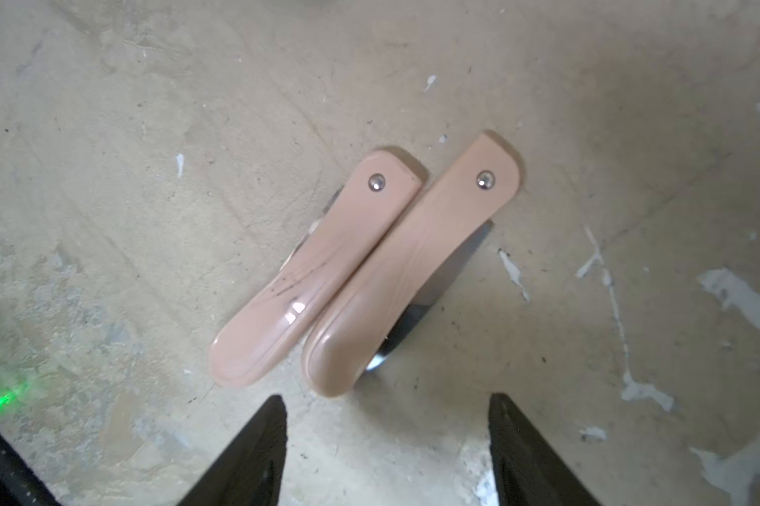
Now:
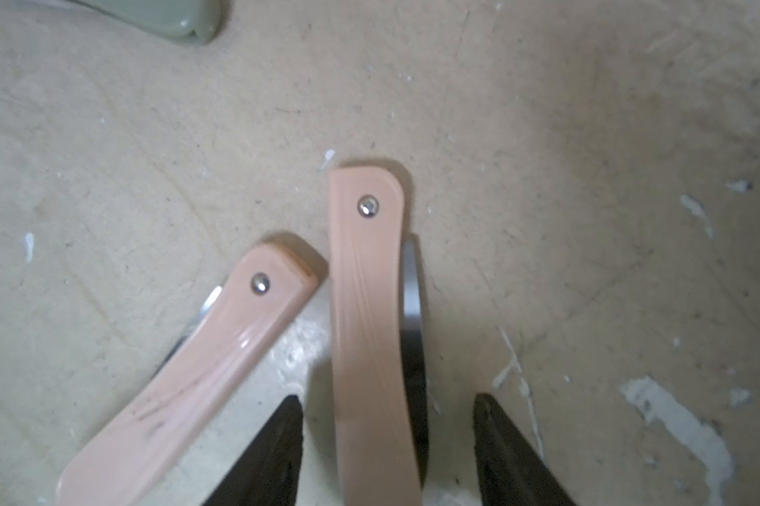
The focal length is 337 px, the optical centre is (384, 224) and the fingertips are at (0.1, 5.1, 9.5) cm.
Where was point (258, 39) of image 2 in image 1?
out of view
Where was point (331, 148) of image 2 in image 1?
[433, 74]
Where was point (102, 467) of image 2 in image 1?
[247, 334]
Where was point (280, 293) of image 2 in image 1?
[394, 190]
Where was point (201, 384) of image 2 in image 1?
[328, 265]
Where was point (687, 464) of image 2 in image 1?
out of view
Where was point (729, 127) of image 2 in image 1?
out of view
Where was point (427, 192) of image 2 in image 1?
[517, 108]
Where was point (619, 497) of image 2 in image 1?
[696, 376]
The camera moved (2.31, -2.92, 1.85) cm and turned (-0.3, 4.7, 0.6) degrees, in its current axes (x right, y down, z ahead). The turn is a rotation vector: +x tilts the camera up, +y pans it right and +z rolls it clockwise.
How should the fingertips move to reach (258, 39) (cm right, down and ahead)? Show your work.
Match in image 1: out of view, so can't triangulate
Depth ≈ 10.4 cm
Right of the camera ≈ -3.9 cm
Down from the camera ≈ -5.4 cm
Offset = (right, down, depth) − fingertips = (-3.9, -5.4, 10.4) − (0.1, 5.1, 9.5) = (-4.0, -10.5, 0.9) cm
Is that point where the fingertips would close? no
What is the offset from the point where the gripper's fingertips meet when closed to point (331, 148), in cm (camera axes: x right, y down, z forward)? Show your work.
Match in image 1: (433, 74)
Lens distortion: small
With the camera's turn undone = (433, 74) rotated by (0.3, -4.7, -0.6) degrees = (404, 73)
Disparity in y = 73 − 148 = -75 px
Pixels from centre = 73 − 224 = -151 px
Depth = (focal length × move down − pixels from centre × move ahead) ÷ disparity = (337 × (-2.92) − (-151) × 1.85) ÷ (-75) = (-984.04 − (-279.35)) ÷ (-75) = -704.69 ÷ (-75) = 9.4 cm
Right of the camera = (x − centre x) × depth ÷ focal length = (331 − 384) × 9.4 ÷ 337 = -1.5 cm
Down from the camera = (y − centre y) × depth ÷ focal length = (148 − 224) × 9.4 ÷ 337 = -2.1 cm
Offset = (right, down, depth) − fingertips = (-1.5, -2.1, 9.4) − (0.1, 5.1, 9.5) = (-1.6, -7.2, -0.1) cm
Is that point where the fingertips would close? no
